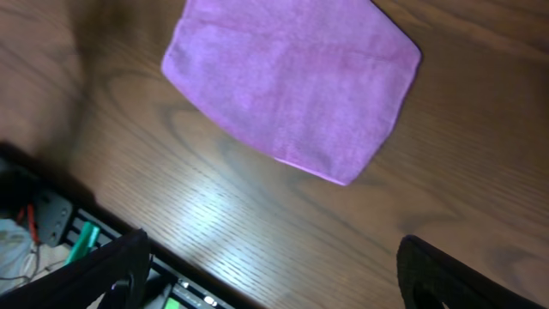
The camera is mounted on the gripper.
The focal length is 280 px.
**Question:** please estimate depth for the spot at pixel x=467, y=251
Measure in centimetres. Tell me briefly.
**Answer:** The camera is 29.3 centimetres from the spot at pixel x=467, y=251.

**Question:** Distance, the spot at pixel x=215, y=157 to the spot at pixel x=245, y=126? Measure in centimetres. Tell me briefly.
**Answer:** 5.7 centimetres

**Question:** Does the gap between the lens and the spot at pixel x=215, y=157 exceed 80 centimetres?
**Answer:** No.

